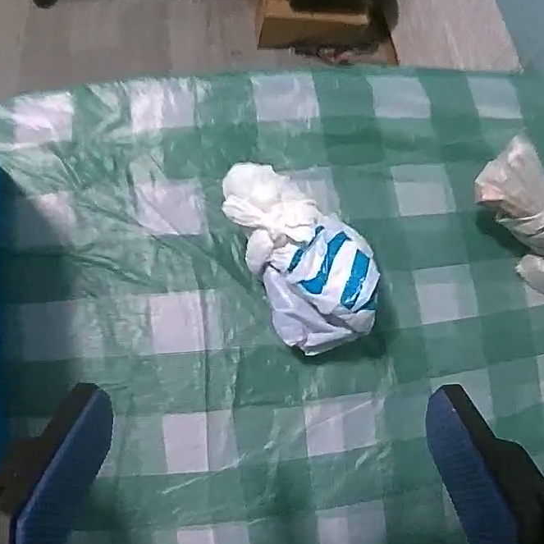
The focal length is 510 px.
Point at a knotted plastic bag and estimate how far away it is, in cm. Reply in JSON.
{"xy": [317, 270], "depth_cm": 21.2}
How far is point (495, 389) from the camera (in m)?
0.25
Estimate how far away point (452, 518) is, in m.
0.23
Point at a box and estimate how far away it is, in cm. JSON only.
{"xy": [280, 25], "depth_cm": 103.5}
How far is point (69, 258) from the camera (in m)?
0.25
